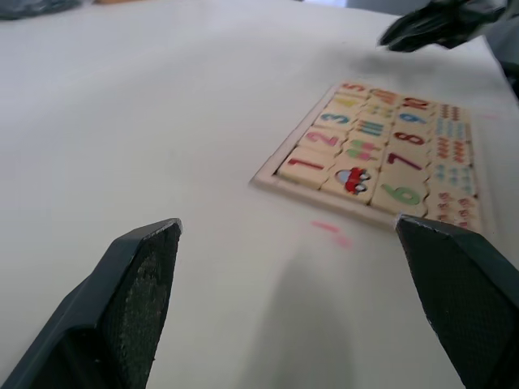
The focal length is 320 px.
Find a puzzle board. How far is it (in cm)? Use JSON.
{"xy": [375, 154], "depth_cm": 21.2}
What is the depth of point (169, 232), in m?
0.09
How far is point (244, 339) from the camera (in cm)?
11.4
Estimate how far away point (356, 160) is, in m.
0.21
